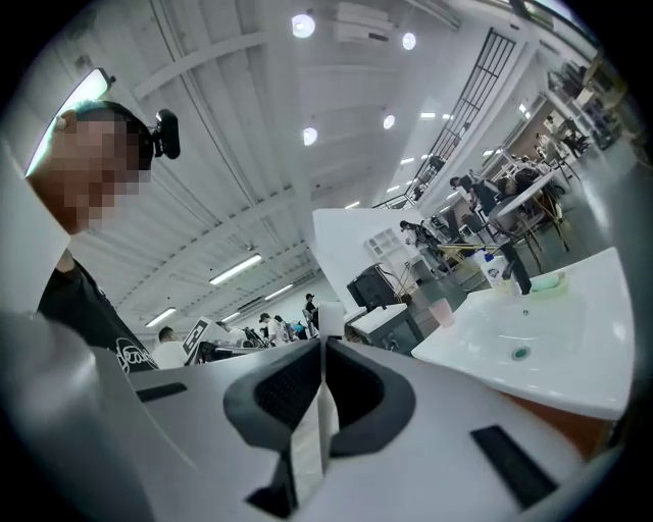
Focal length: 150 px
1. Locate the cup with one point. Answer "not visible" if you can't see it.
(446,313)
